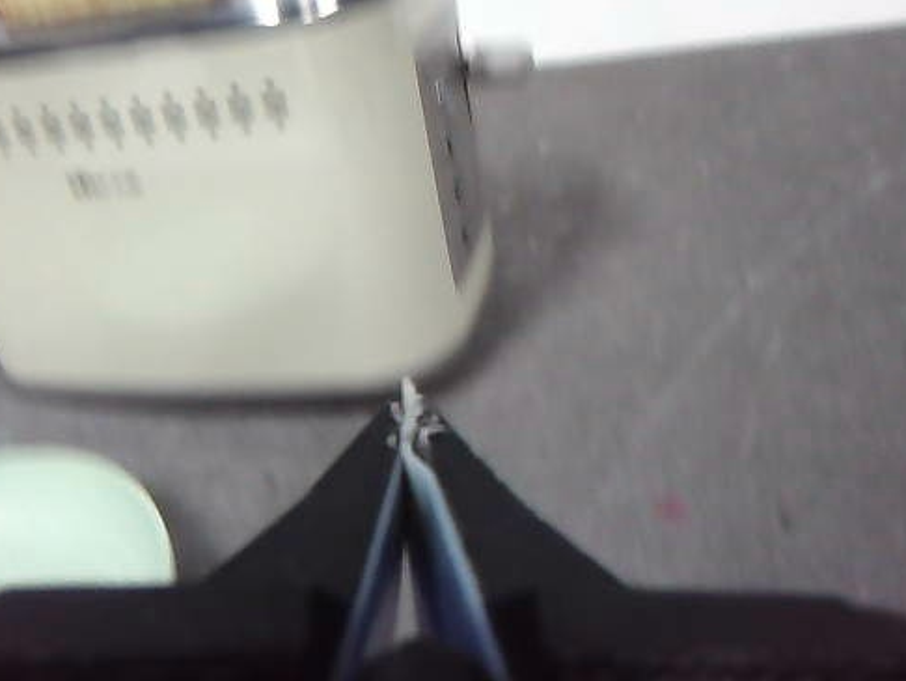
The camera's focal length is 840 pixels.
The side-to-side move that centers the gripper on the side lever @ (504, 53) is 4.4cm right.
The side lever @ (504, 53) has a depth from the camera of 37.8cm.
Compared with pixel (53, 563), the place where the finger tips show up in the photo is higher.
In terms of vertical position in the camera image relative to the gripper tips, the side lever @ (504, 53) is further up.
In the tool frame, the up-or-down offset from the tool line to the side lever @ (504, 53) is 2.3cm up.
